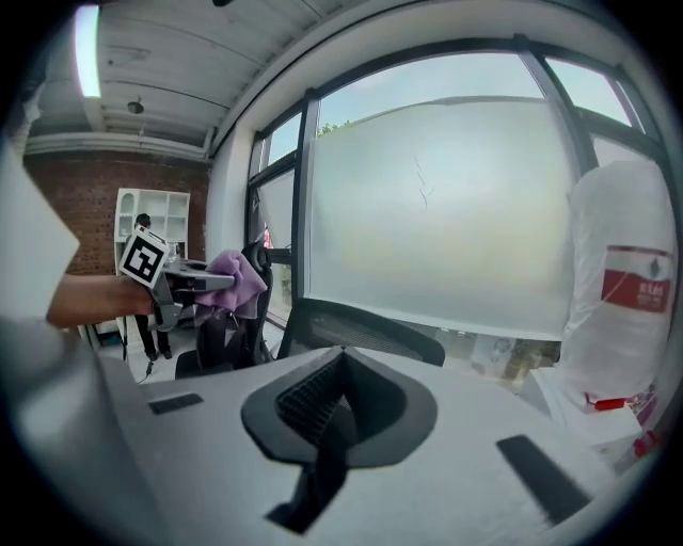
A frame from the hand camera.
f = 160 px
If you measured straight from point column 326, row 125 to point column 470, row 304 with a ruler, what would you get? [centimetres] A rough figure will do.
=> Around 154 centimetres
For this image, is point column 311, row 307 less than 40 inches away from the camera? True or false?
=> True
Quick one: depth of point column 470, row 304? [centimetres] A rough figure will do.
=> Around 63 centimetres
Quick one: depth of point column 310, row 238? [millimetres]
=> Around 1166 millimetres
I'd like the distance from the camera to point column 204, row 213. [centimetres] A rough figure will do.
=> Around 194 centimetres
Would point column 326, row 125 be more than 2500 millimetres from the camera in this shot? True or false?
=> False
